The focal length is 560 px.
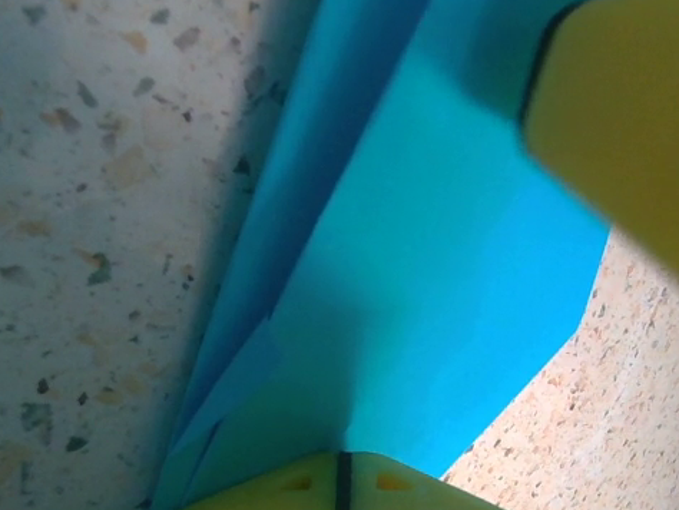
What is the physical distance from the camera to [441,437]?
0.11 meters

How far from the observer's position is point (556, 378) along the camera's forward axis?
13.2 centimetres

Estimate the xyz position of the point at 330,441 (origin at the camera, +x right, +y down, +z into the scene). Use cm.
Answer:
(-0.2, 3.0, 8.9)

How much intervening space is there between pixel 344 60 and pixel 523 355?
7.5cm

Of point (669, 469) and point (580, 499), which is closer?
point (580, 499)

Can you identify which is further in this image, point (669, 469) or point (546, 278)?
point (669, 469)

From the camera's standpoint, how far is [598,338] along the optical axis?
139mm

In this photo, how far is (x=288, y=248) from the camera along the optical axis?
2.90 inches

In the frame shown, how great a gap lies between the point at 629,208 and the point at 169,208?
0.05 metres

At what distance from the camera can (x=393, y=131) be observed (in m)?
0.08

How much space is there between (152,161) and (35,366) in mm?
26

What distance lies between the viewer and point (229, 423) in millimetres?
76

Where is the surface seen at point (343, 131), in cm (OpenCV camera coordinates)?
(0.0, -1.6, 7.3)

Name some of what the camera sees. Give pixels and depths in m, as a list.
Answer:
- folded paper [450, 265]: 0.093 m
- table [20, 222]: 0.055 m

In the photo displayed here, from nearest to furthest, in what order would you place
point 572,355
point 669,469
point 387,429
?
1. point 387,429
2. point 572,355
3. point 669,469

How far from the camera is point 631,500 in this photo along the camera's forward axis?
7.49 inches

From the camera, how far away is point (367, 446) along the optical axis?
0.10 m

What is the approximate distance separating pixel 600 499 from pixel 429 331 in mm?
121
